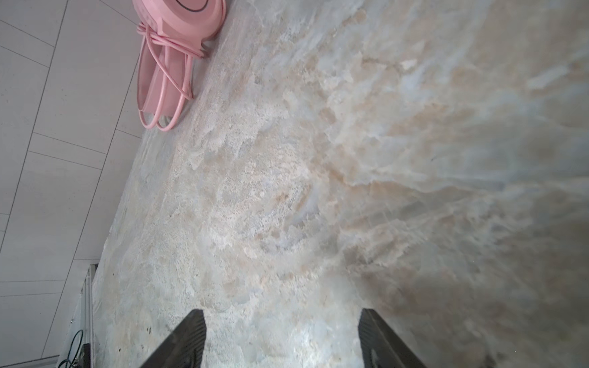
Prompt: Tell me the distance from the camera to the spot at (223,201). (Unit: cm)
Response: 21.6

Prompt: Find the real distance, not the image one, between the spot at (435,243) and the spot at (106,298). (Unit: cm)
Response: 56.2

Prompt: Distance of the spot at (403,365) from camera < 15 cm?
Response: Yes.

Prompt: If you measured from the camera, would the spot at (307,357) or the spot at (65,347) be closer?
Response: spot at (307,357)

